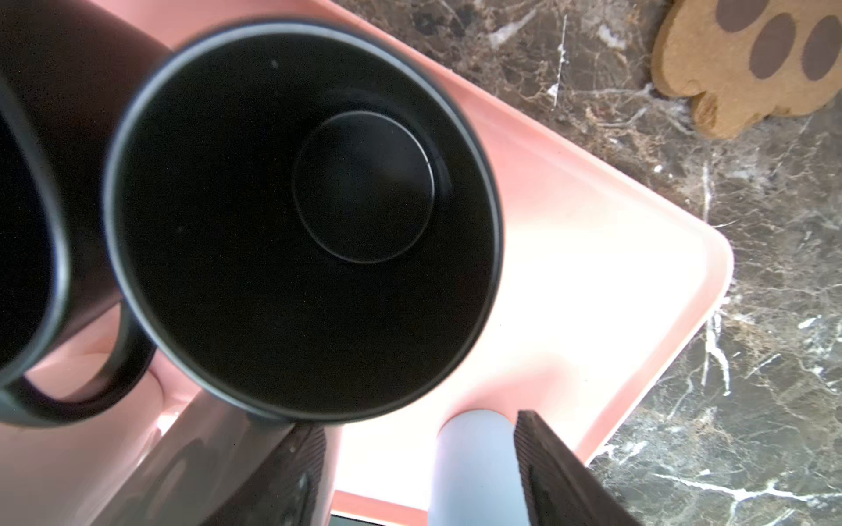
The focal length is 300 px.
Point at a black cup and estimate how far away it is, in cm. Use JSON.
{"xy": [305, 223], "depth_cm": 14.9}
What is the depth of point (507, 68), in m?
0.14
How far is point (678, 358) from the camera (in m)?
0.21
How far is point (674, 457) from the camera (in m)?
0.24
